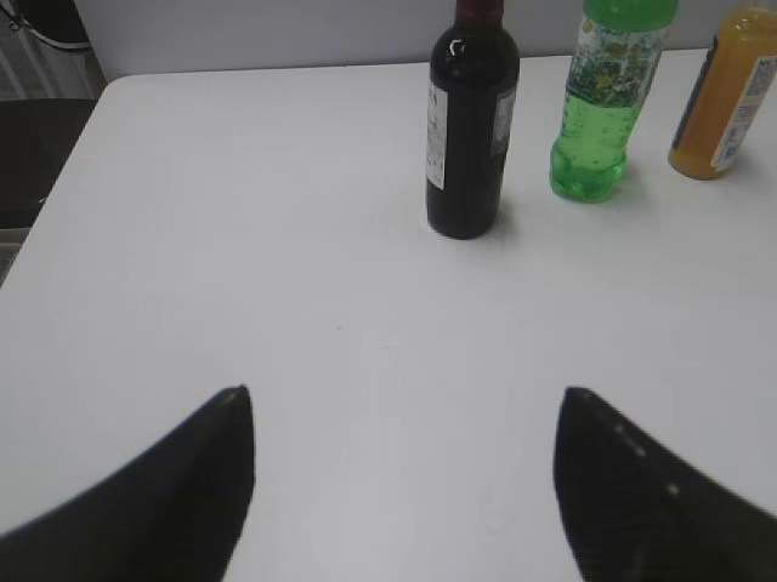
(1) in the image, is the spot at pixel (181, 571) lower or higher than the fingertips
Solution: lower
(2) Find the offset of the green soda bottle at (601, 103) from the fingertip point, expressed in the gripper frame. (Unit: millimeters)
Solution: 148 mm to the right; 35 mm up; 352 mm forward
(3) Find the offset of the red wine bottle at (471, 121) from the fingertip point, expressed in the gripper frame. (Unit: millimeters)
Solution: 47 mm to the right; 28 mm up; 299 mm forward
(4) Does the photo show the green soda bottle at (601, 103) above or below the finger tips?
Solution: above
